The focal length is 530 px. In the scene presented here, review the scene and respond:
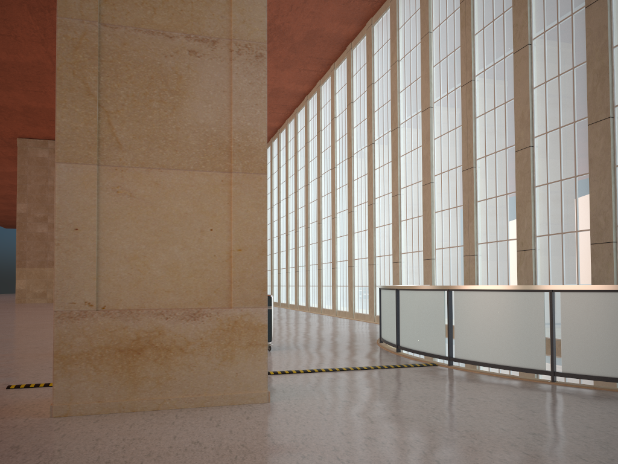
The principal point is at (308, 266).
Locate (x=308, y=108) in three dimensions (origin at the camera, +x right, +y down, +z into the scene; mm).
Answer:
(-74, -12976, 43741)

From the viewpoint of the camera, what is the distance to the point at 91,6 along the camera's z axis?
25.1 feet

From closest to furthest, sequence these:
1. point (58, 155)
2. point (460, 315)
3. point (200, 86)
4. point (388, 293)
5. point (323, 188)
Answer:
point (58, 155) < point (200, 86) < point (460, 315) < point (388, 293) < point (323, 188)

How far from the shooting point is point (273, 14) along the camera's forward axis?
3068 centimetres

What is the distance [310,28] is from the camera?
32452 millimetres

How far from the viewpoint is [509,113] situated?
1938 cm

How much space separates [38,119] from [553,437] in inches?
2133

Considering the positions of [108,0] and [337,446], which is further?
[108,0]

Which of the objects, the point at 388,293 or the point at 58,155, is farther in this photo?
the point at 388,293

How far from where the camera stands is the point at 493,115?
20269 millimetres

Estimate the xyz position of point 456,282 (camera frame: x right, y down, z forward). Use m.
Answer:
(6.26, 0.65, 22.64)

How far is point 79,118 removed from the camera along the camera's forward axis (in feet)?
24.8

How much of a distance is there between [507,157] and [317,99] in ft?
80.0

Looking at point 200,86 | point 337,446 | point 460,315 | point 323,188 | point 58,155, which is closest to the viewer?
point 337,446

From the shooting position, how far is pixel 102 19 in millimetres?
7726

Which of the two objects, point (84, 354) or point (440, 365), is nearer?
point (84, 354)

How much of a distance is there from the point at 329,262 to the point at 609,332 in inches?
1167

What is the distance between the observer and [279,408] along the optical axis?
7782 millimetres

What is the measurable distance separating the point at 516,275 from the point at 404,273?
8.72 m

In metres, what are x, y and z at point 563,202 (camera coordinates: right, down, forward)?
(8.02, -2.02, 16.79)

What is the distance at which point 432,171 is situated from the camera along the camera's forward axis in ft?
80.4

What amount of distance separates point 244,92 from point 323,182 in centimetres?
3201

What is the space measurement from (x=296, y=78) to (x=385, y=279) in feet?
62.8
